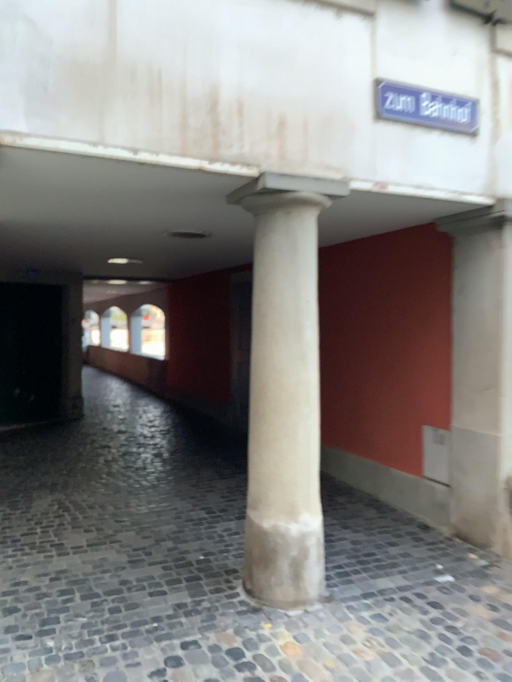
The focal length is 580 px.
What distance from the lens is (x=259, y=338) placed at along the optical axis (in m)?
3.02

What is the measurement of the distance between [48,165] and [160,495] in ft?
9.51

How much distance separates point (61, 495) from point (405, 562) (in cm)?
269

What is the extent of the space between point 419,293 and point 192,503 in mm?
2384

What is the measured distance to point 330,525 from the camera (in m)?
4.16

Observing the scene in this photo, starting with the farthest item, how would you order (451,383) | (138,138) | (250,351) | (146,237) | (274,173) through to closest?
1. (146,237)
2. (451,383)
3. (250,351)
4. (274,173)
5. (138,138)

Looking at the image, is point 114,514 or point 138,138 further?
point 114,514

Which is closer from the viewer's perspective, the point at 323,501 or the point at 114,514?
the point at 114,514

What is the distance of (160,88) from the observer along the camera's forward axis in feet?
8.59

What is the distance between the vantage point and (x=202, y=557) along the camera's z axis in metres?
3.50

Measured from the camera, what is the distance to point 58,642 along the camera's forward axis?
2.62 m

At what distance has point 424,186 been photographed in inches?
129

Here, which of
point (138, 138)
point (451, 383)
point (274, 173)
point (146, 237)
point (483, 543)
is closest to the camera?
point (138, 138)

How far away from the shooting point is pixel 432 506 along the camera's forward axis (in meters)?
4.17

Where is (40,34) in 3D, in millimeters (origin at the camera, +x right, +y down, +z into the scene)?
(-897, -1248, 2400)

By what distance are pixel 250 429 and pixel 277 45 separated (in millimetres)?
1961

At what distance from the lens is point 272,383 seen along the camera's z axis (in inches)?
118

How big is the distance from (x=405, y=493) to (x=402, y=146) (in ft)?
8.63

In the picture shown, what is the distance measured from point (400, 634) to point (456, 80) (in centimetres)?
302

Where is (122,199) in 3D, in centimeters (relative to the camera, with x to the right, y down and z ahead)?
(-76, -77, 332)

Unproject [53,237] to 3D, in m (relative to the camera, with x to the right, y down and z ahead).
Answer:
(-1.61, -0.77, 4.58)

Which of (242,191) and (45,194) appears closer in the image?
(242,191)

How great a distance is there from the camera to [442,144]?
332 centimetres
